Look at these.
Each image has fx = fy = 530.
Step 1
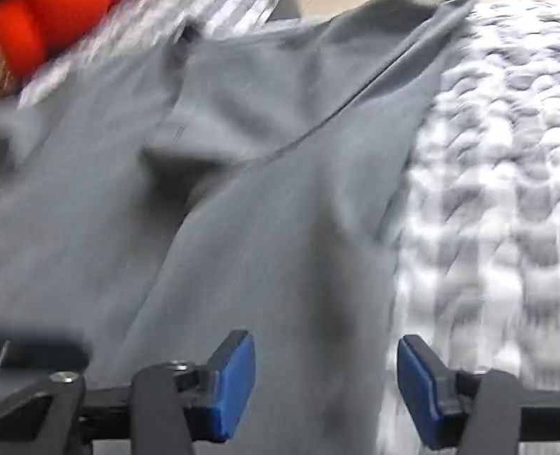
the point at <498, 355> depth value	18 centimetres
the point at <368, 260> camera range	23 centimetres
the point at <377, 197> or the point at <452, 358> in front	the point at <452, 358>
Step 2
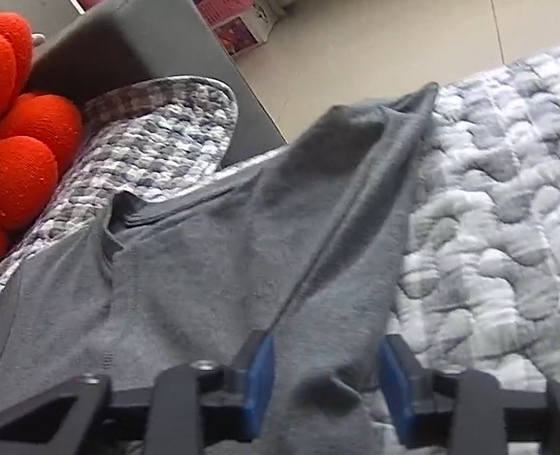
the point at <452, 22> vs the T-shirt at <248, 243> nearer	the T-shirt at <248, 243>
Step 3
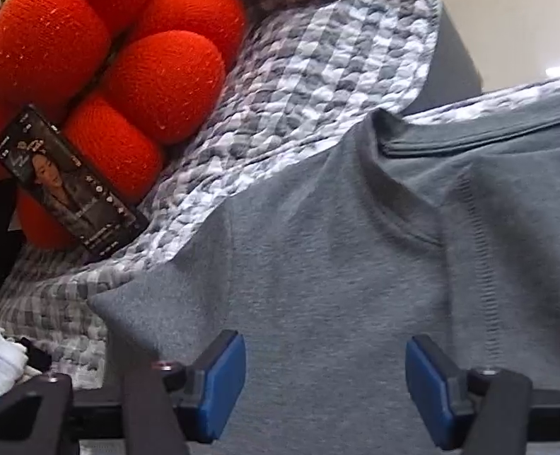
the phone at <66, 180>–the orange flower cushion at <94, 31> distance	14 centimetres
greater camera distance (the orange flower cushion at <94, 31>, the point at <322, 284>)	the orange flower cushion at <94, 31>
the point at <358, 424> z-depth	20 centimetres
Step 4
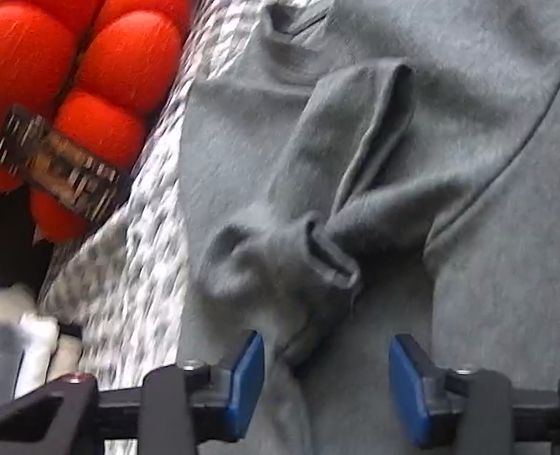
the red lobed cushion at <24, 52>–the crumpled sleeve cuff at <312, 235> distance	44 centimetres
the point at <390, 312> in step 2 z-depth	20 centimetres
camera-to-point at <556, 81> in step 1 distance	27 centimetres
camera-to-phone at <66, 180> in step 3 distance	45 centimetres
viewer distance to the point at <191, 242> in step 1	28 centimetres
